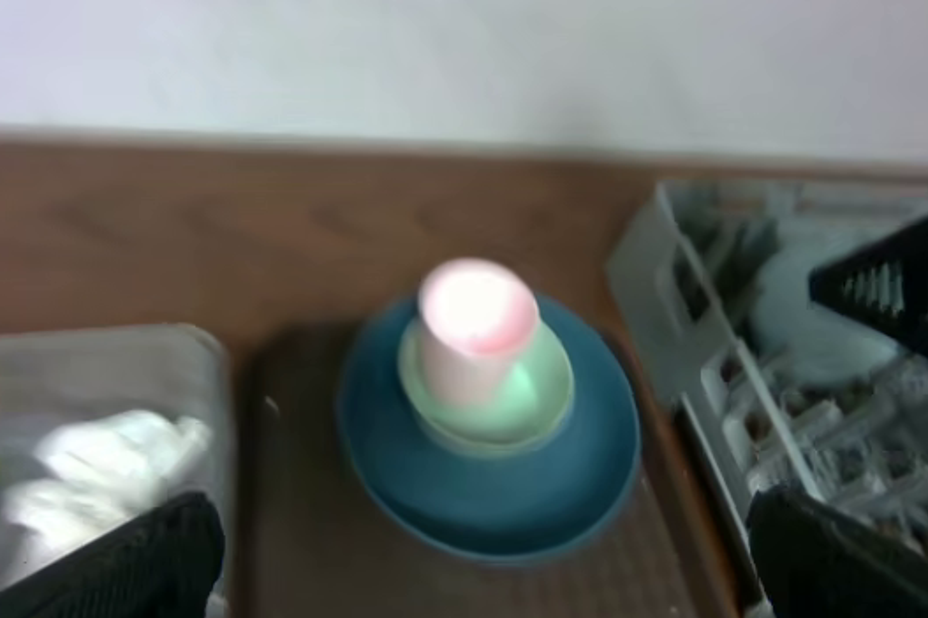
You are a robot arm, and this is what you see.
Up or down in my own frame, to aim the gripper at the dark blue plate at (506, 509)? down
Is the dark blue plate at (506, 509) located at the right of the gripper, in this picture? yes
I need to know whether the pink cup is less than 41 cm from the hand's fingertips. yes
